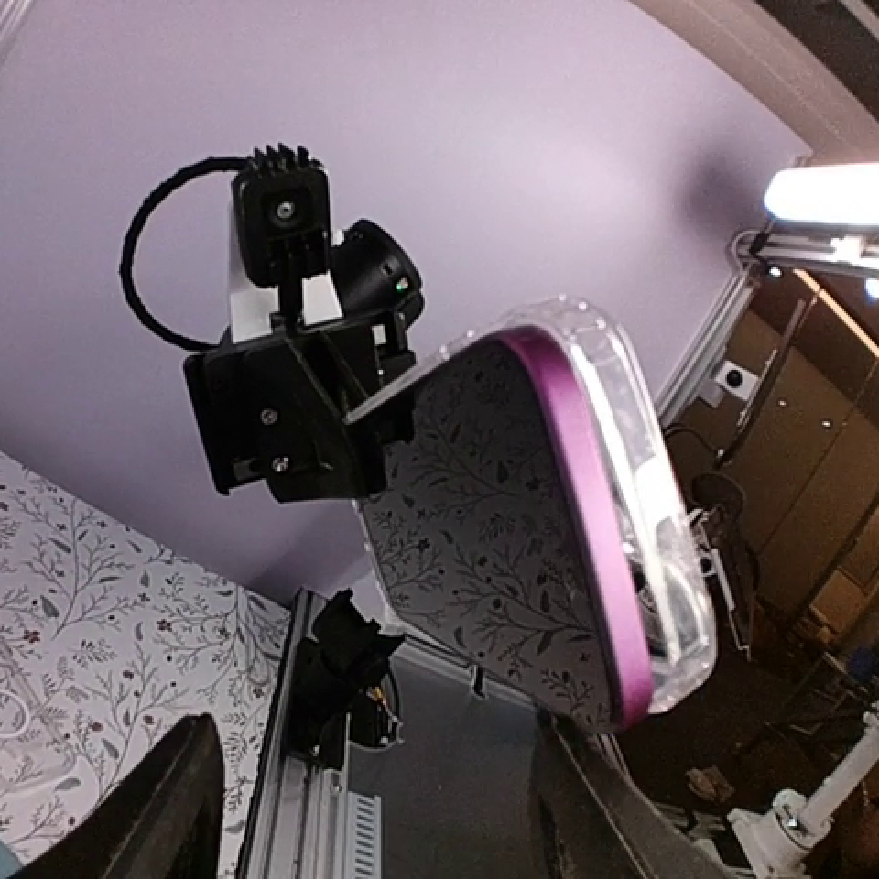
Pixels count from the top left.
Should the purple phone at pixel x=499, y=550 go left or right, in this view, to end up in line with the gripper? Left
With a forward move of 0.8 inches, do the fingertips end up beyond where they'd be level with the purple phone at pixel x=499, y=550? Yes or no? No
